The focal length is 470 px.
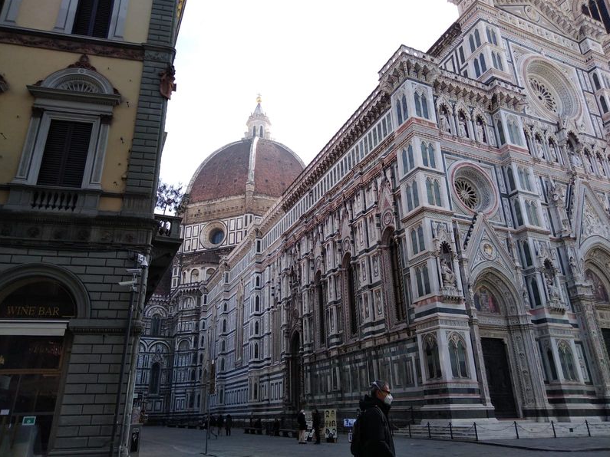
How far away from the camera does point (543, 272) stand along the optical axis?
88.3 feet

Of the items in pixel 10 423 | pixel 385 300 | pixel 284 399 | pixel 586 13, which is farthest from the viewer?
pixel 586 13

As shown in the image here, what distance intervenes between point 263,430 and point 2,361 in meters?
28.1

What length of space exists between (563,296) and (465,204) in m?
7.73

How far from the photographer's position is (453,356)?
22.5 m

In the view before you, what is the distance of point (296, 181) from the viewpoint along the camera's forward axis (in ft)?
143

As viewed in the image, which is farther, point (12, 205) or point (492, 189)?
point (492, 189)

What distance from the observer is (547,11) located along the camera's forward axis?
40452mm

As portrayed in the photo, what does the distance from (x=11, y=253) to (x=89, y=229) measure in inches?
87.4

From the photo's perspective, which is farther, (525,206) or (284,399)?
(284,399)

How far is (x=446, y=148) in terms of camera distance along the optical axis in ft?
92.9

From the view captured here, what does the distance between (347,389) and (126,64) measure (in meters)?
22.7

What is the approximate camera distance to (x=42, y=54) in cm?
1630

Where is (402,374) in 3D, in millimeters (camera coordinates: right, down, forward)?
(5181, 7766, 24985)

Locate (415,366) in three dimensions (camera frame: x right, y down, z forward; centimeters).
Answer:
(567, 710, 2411)

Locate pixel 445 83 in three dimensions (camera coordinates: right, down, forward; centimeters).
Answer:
(895, -927, 2994)

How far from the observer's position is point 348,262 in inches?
1288

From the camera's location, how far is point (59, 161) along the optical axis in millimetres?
15382

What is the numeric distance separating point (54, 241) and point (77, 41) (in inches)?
300

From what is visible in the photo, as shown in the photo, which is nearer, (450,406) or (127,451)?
(127,451)

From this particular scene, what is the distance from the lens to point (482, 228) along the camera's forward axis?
26.9 m

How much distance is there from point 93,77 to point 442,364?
19.0 metres

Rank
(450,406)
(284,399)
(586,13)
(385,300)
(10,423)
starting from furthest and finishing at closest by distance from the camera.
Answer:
(586,13), (284,399), (385,300), (450,406), (10,423)
